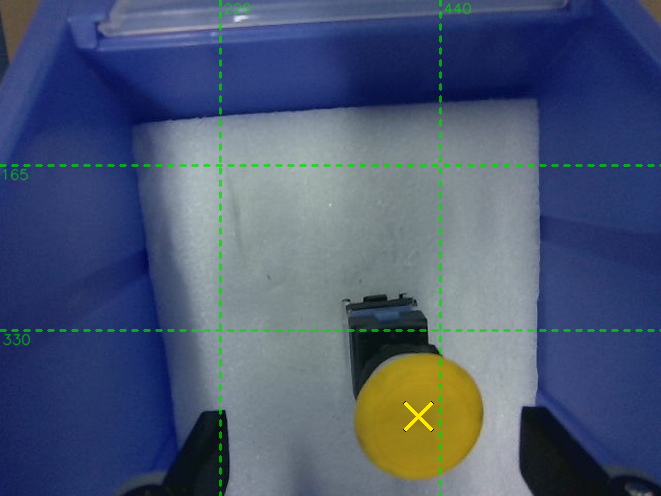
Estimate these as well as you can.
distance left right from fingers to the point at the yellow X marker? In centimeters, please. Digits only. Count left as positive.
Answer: -1.2
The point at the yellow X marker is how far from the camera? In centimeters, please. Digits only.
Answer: 13.7
